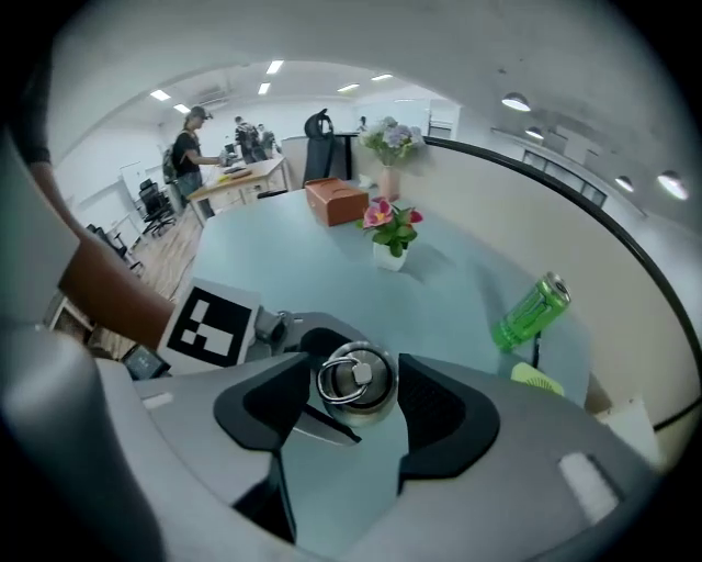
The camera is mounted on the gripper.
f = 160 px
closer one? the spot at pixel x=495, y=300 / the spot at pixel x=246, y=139 the spot at pixel x=495, y=300
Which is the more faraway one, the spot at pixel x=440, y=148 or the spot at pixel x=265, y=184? the spot at pixel x=265, y=184
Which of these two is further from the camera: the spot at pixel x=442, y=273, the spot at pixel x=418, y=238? the spot at pixel x=418, y=238
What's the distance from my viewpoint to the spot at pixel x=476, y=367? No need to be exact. 0.21 meters
